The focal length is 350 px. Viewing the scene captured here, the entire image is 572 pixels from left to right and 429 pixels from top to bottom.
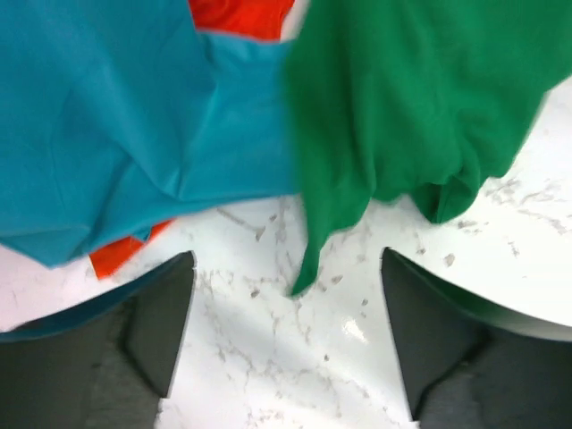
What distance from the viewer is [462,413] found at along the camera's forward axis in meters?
0.080

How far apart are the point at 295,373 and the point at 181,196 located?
21.0 cm

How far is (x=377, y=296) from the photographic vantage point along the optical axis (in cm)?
32.8

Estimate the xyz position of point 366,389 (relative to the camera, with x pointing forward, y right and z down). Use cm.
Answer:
(32.0, 7.0, 15.9)

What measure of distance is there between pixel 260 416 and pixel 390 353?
0.464 ft

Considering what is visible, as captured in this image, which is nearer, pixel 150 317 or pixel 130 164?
pixel 150 317

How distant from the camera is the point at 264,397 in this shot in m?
0.343

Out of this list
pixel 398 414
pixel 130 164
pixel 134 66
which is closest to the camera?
pixel 134 66

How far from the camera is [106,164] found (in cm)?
36.6

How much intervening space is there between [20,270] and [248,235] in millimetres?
317

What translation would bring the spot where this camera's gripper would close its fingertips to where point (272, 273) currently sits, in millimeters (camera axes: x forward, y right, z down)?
(209, -18, 39)

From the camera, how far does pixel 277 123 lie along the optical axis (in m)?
0.369

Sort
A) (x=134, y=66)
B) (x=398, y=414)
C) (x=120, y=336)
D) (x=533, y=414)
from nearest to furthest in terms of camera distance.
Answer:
(x=533, y=414)
(x=120, y=336)
(x=134, y=66)
(x=398, y=414)

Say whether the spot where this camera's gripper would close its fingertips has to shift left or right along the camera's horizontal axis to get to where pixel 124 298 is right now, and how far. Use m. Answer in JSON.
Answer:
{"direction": "left", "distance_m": 0.043}

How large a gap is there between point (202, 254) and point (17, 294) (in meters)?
0.266

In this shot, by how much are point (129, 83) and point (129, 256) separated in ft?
0.682

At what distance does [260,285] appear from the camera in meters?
0.360

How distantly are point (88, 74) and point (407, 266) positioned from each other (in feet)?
0.895

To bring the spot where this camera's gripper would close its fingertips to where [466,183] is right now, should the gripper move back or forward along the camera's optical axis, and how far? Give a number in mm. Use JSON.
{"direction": "forward", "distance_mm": 123}

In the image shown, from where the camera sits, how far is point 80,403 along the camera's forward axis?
7.1cm

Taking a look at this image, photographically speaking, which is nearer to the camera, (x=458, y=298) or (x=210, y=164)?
(x=458, y=298)

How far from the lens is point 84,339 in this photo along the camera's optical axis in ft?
0.232

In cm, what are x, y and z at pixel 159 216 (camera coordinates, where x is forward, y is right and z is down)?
(37.6, -14.1, 0.1)

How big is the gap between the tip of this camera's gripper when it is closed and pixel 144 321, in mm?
65

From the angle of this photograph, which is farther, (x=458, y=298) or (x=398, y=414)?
(x=398, y=414)

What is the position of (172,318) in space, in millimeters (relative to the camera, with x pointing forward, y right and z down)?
(123, -42, 36)

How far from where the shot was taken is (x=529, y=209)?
1.000 ft
